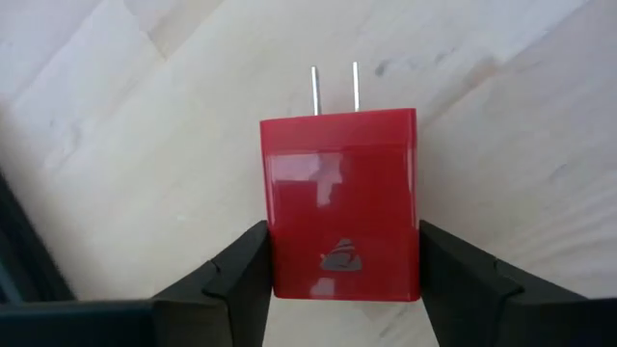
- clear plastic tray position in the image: not in the image
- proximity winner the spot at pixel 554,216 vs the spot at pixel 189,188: spot at pixel 554,216
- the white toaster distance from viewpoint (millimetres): no white toaster in this image
